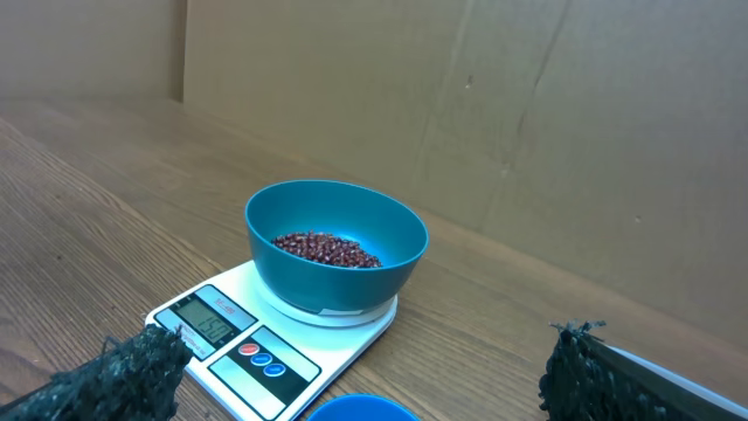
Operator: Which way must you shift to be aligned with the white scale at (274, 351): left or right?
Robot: left
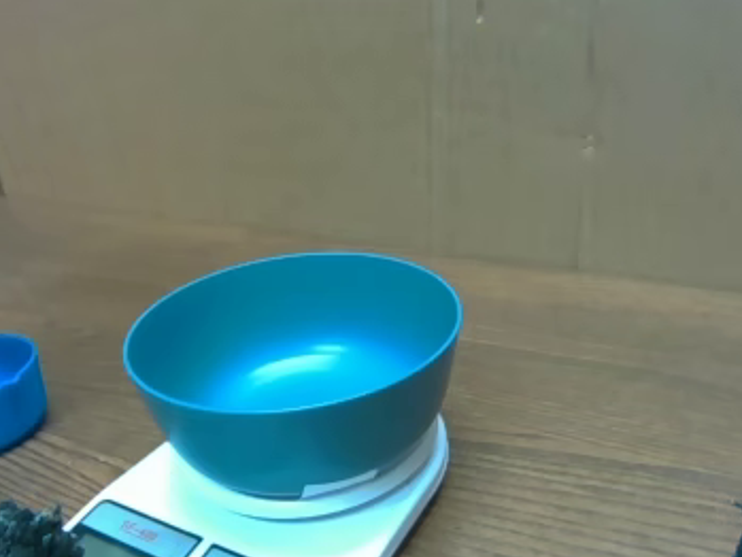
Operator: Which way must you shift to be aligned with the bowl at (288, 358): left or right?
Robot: left
